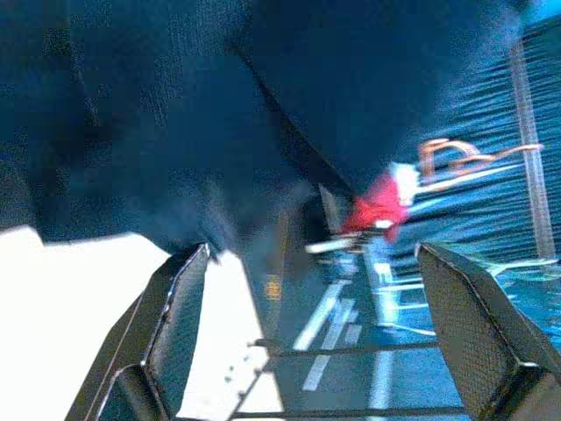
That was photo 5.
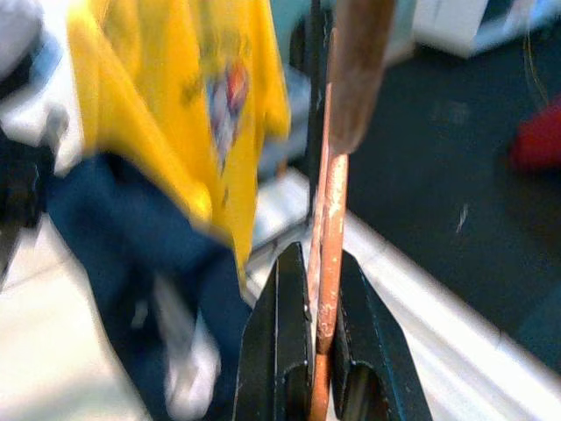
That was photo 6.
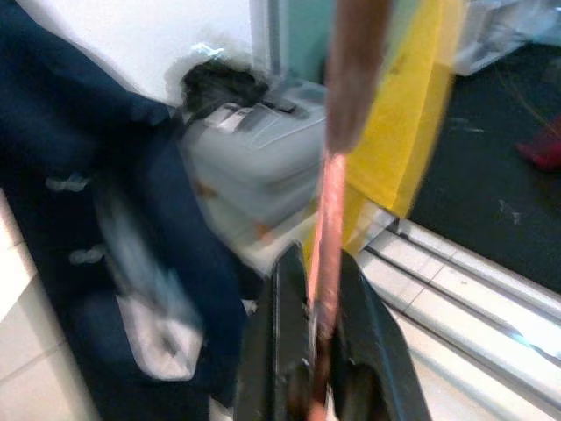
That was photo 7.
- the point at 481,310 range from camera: 881 mm
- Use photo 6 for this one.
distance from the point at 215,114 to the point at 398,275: 655 mm
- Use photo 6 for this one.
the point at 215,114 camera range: 508 mm
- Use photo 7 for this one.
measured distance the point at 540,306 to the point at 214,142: 908 mm
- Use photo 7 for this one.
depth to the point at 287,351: 65 mm
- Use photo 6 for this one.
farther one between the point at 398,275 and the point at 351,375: The point at 398,275
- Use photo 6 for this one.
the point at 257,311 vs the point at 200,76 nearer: The point at 257,311
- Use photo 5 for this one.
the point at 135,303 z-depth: 79 mm
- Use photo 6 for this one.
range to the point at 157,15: 393 mm
